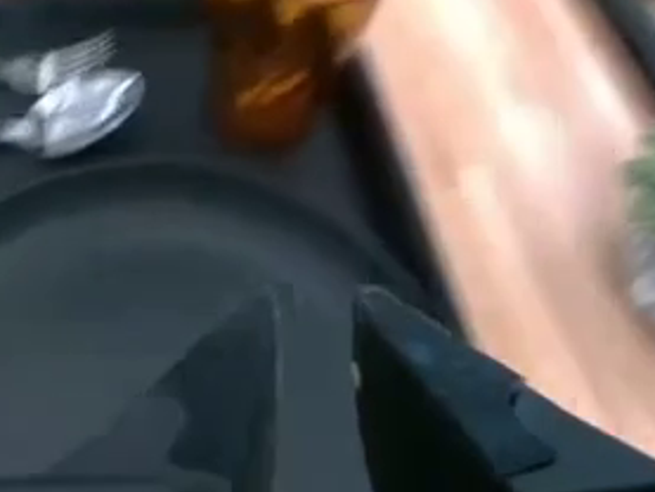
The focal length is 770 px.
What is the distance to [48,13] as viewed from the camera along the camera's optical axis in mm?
420

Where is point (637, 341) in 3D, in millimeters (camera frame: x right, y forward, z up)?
(159, 420, -49)

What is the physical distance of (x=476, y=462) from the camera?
64mm

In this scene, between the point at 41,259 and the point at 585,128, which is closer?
the point at 41,259

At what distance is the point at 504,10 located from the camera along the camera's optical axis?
529 millimetres

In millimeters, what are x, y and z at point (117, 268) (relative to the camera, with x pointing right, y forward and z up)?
(-101, 361, -11)

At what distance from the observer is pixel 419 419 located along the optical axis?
77 millimetres

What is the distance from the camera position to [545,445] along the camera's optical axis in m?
0.066

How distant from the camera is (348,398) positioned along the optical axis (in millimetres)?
363

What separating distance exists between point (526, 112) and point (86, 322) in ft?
0.971

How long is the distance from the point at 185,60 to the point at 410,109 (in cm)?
13.7

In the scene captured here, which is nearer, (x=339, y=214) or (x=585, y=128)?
(x=339, y=214)

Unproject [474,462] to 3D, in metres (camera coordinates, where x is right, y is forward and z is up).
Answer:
(0.012, 0.064, -0.017)

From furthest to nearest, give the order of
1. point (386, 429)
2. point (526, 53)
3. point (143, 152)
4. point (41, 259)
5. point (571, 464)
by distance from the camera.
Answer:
1. point (526, 53)
2. point (143, 152)
3. point (41, 259)
4. point (386, 429)
5. point (571, 464)

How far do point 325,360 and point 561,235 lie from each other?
163 mm

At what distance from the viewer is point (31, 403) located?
322 millimetres

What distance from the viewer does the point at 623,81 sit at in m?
0.519

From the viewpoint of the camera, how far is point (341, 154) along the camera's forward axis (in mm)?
433

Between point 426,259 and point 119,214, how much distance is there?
157mm

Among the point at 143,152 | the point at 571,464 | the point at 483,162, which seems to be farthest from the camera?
the point at 483,162

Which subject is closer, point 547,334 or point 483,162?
point 547,334

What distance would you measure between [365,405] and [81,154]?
32.9 centimetres
